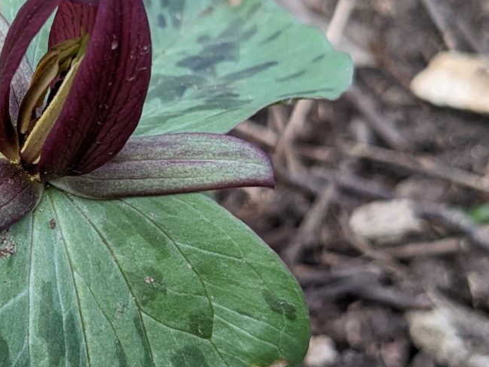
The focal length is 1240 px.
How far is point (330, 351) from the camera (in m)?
0.307
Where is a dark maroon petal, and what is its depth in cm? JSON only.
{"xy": [104, 79], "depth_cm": 19.1}
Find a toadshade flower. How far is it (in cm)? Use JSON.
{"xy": [52, 115], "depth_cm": 20.4}
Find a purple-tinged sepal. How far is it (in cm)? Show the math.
Position in the image: (175, 167)
Endpoints: (58, 180), (268, 155)
Apparent size = √((268 - 58)² + (180 - 155)²) = 211 px
Physical size ≈ 3.5 cm
Depth = focal length · physical size / apparent size = 1240 · 3.5 / 211 = 20.6 cm
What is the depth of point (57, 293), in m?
0.204
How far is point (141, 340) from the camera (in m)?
0.203
